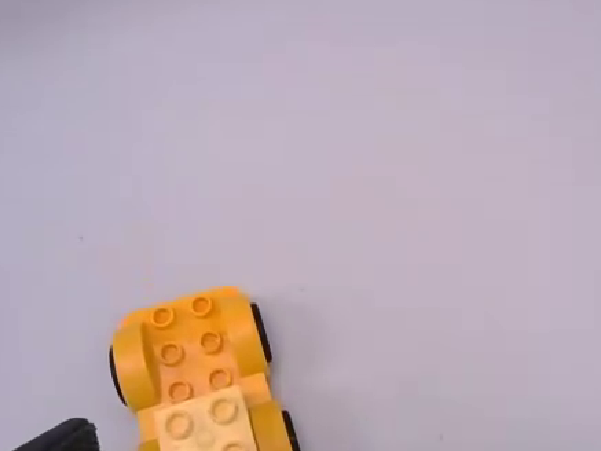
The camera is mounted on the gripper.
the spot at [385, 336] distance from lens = 0.243 meters
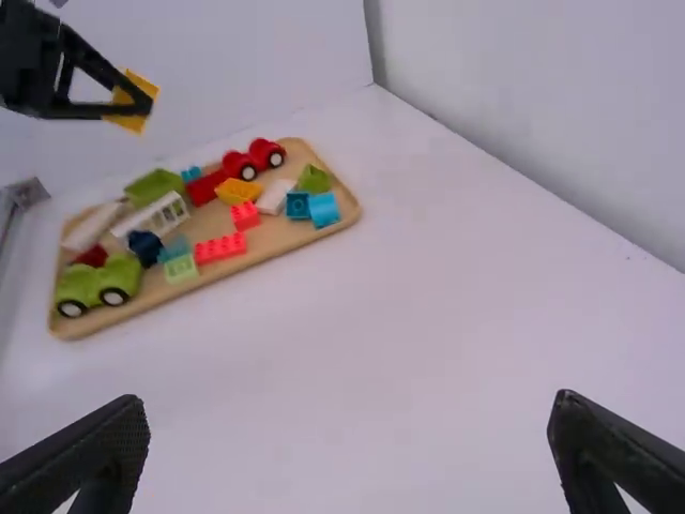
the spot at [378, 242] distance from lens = 0.478 meters
